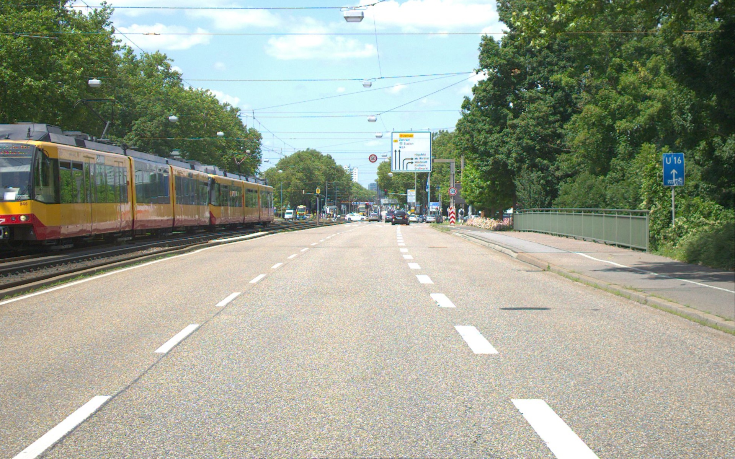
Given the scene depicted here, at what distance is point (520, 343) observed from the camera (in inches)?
558

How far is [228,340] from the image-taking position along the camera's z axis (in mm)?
14270

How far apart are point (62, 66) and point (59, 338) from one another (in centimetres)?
6131

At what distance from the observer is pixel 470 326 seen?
52.5 ft

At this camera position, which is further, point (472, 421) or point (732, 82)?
point (732, 82)

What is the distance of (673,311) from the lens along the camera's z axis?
1891 centimetres

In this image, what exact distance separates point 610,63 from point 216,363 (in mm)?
57920

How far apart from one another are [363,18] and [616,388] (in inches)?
1341

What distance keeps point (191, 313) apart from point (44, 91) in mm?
58521

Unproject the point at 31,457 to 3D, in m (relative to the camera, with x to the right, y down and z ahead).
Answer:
(-1.93, 1.34, 7.60)

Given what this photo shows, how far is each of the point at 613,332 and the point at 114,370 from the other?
21.6ft

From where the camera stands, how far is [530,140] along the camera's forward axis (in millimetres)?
74373

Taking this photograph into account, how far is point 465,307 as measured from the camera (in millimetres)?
19098

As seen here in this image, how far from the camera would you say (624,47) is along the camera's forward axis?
7118 centimetres

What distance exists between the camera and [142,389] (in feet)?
34.4

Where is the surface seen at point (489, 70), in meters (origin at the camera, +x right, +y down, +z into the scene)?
(7.17, -8.85, 75.44)

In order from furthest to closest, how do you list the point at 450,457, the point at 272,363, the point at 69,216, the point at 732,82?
the point at 69,216
the point at 732,82
the point at 272,363
the point at 450,457

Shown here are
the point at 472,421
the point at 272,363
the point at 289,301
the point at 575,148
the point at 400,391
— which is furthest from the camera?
the point at 575,148

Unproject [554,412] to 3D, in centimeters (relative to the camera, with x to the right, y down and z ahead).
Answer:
(138, 136, 955)

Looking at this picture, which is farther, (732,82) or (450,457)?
(732,82)

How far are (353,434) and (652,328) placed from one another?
8.57 metres

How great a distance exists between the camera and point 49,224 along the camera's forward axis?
38.5m

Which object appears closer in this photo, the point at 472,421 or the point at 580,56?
the point at 472,421
